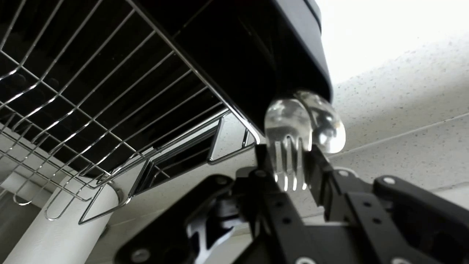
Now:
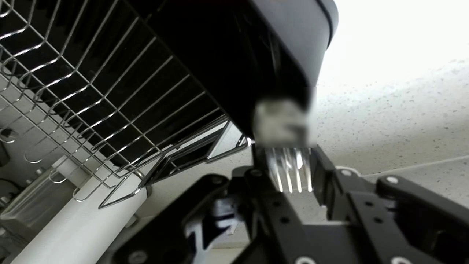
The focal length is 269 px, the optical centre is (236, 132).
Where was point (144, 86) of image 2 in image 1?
[126, 93]
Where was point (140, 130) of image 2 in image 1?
[120, 137]
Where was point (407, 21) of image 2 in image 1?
[371, 18]
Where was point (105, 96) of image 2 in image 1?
[78, 106]
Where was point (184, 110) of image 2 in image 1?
[171, 113]
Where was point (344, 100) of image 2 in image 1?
hidden
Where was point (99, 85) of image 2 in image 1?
[70, 95]
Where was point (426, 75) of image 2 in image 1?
[387, 64]
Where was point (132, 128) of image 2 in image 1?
[110, 137]
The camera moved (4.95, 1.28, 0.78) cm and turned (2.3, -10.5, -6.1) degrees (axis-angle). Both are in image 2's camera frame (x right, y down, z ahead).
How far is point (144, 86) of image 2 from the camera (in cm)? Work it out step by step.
In image 1: (126, 93)
Lens distortion: small
Corrected for the turn = (126, 93) rotated by (-2.3, 10.5, 6.1) degrees = (184, 98)
Disparity in x = 184 - 144 = 40 px
Pixels from centre = 184 - 236 = -52 px
Depth = (focal length · move right - pixels from centre · move ahead) / disparity = (269 · 4.95 - (-52) · 0.78) / 40 = (1331.55 - (-40.56)) / 40 = 1372.11 / 40 = 34.3 cm
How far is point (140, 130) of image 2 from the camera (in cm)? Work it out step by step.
In image 1: (120, 137)
Lens distortion: small
Corrected for the turn = (120, 137) rotated by (-2.3, 10.5, 6.1) degrees = (174, 138)
Disparity in x = 174 - 140 = 34 px
Pixels from centre = 174 - 236 = -62 px
Depth = (focal length · move right - pixels from centre · move ahead) / disparity = (269 · 4.95 - (-62) · 0.78) / 34 = (1331.55 - (-48.36)) / 34 = 1379.91 / 34 = 40.6 cm
